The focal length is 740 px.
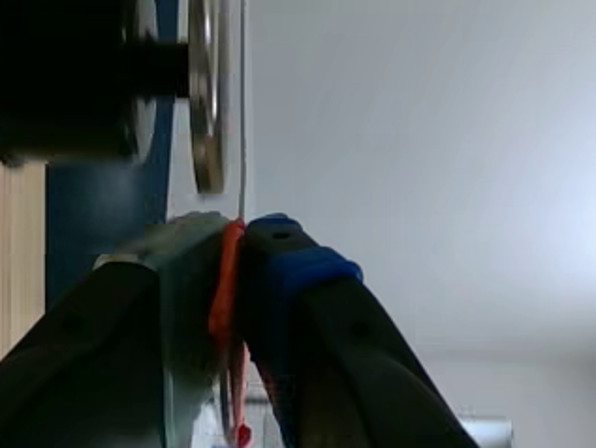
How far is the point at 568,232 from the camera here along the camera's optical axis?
71.20 inches

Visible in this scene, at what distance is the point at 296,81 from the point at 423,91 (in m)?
0.241

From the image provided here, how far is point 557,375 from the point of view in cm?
262.3

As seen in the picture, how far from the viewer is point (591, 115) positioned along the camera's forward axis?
56.21 inches

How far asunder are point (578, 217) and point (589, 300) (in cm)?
48.9

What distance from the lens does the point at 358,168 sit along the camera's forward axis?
161.0 cm

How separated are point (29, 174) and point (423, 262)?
1581mm

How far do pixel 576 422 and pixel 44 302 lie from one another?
241.6 centimetres

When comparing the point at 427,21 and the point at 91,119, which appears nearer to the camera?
the point at 91,119

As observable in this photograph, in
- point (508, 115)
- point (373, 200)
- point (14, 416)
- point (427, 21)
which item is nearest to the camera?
point (14, 416)

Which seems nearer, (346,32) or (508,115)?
(346,32)

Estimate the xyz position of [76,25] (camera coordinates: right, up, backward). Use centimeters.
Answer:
(-3.5, 3.2, -11.7)

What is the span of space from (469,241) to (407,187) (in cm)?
31.1

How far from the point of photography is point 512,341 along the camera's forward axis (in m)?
2.444

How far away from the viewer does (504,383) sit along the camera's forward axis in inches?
102.78

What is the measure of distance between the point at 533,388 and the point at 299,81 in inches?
67.41

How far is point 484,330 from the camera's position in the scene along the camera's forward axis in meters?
2.357

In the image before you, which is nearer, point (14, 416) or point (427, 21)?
point (14, 416)

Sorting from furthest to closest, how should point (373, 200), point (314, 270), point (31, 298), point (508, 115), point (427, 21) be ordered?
point (373, 200), point (508, 115), point (427, 21), point (31, 298), point (314, 270)

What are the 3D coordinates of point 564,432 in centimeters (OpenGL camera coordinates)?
(92.9, -72.3, -254.2)

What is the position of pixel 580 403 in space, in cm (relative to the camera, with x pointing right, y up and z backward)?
(99.8, -63.5, -258.3)

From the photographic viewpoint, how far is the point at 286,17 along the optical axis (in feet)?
4.041

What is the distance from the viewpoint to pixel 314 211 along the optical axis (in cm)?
176.8
